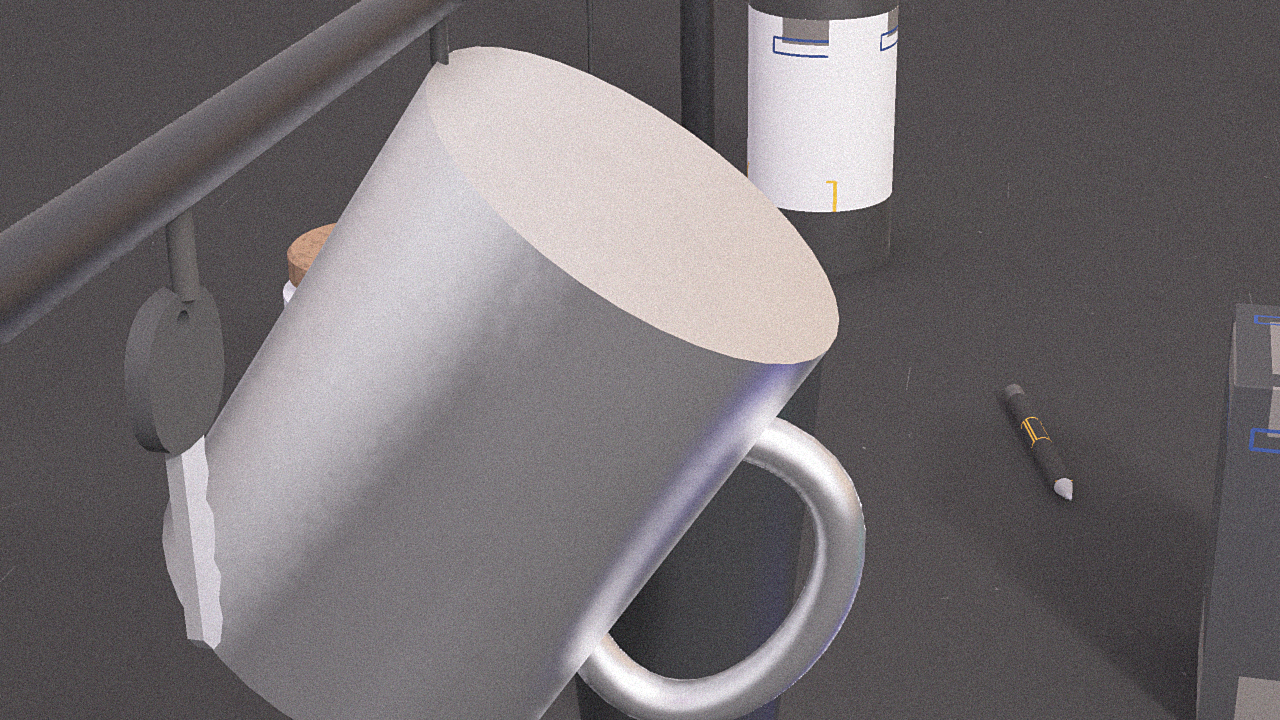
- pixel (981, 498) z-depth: 93.9 centimetres.
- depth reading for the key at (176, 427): 27.3 centimetres.
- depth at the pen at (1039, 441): 97.3 centimetres.
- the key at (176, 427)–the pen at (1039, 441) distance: 74.5 centimetres.
